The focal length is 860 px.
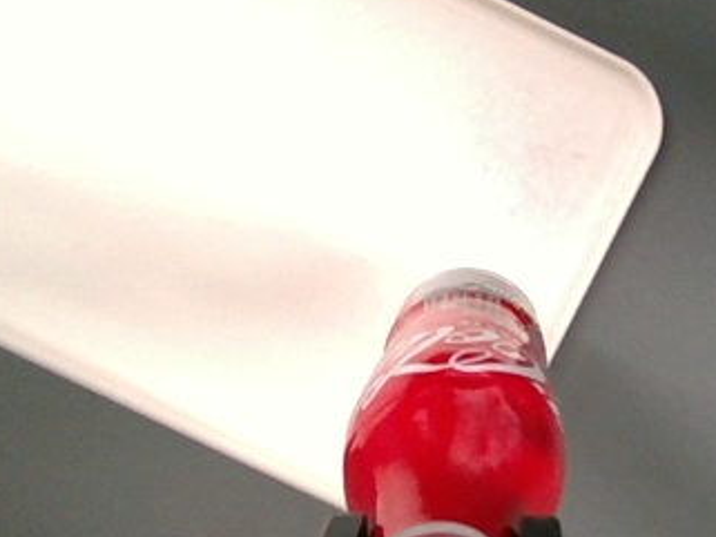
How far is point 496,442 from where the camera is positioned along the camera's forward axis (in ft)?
0.549

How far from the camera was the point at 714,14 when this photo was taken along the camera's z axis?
41.0 cm

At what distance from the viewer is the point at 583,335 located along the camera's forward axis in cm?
43.7

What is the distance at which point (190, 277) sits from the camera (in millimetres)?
464

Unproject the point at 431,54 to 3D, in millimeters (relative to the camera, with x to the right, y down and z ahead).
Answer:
(38, -108, 433)

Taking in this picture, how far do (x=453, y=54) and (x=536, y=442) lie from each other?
29.5 cm

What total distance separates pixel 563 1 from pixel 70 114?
0.258m

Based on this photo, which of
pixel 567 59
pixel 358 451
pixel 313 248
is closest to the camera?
pixel 358 451

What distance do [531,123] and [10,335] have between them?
29.6 centimetres

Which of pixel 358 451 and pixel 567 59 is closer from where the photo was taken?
pixel 358 451

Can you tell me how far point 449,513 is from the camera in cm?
15.0

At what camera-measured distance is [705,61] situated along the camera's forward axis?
41.3cm

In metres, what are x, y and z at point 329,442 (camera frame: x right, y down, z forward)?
(-0.014, 0.092, 0.462)

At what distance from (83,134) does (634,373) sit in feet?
1.018

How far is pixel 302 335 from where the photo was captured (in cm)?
45.8

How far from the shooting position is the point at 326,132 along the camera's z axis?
17.55 inches

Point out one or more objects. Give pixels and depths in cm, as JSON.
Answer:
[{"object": "coke bottle", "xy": [449, 460], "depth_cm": 16.2}]

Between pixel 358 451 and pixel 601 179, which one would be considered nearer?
pixel 358 451
